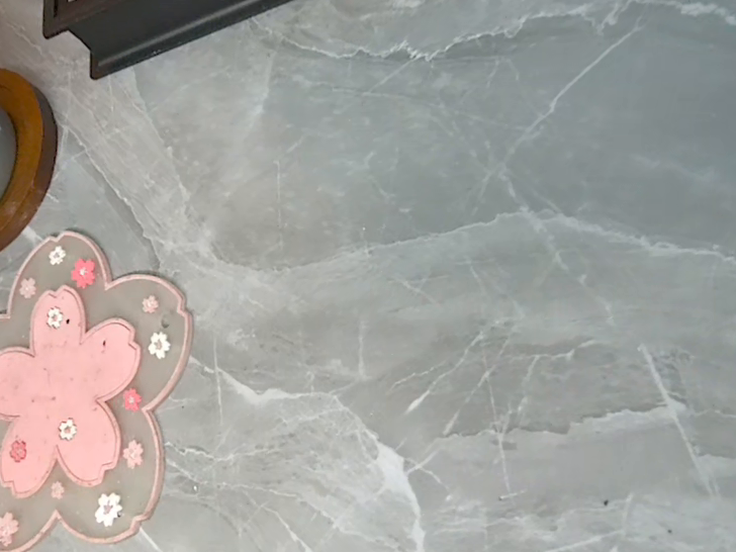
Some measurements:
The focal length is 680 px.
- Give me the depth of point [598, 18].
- Its depth is about 29.2 centimetres.
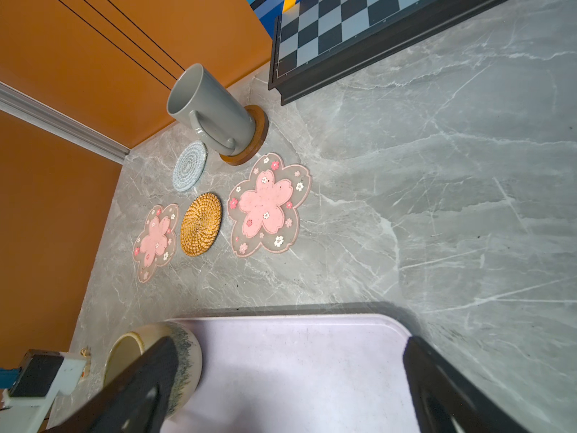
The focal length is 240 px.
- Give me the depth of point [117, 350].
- Its depth is about 29.3 centimetres.
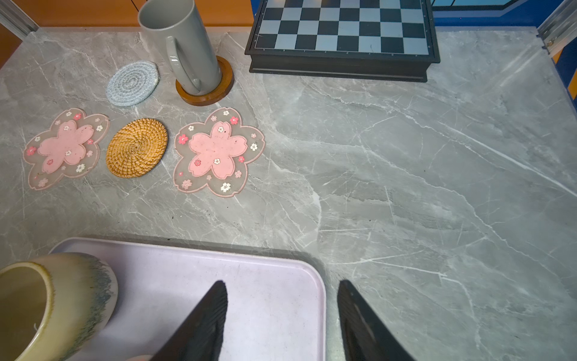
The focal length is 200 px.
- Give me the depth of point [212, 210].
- Its depth is about 29.8 centimetres.
